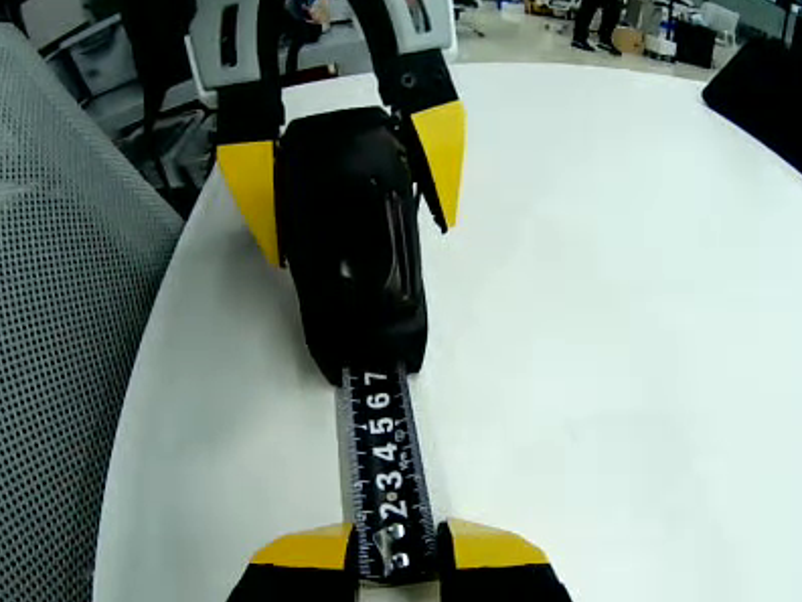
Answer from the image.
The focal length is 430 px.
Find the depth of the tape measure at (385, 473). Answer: 13 cm
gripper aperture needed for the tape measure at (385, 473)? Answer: 2 cm
